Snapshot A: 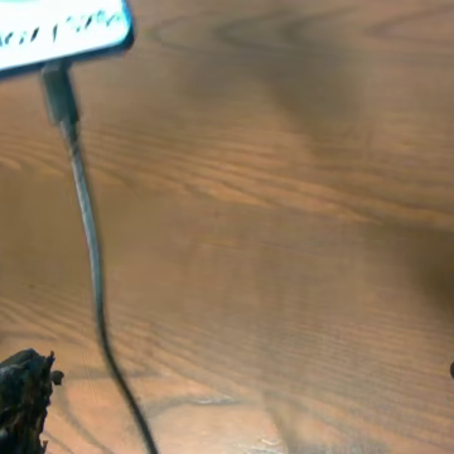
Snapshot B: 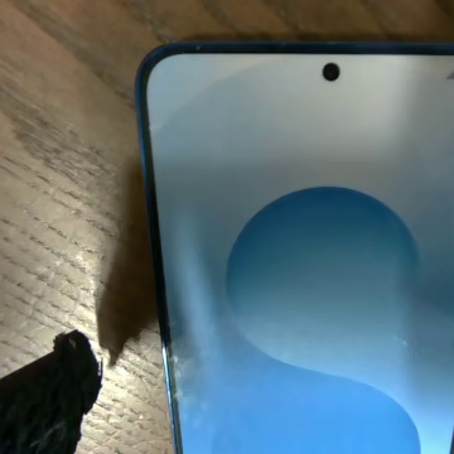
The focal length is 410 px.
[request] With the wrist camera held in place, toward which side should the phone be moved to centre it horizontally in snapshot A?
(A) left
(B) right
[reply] (B) right
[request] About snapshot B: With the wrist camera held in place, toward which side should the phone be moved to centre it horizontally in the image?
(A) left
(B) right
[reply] (A) left
